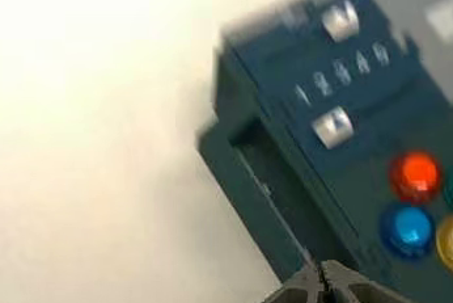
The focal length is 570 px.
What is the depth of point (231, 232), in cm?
39.8
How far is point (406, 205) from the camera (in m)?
0.329
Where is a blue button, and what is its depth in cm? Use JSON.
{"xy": [409, 227], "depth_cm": 31.5}
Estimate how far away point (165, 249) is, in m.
0.388
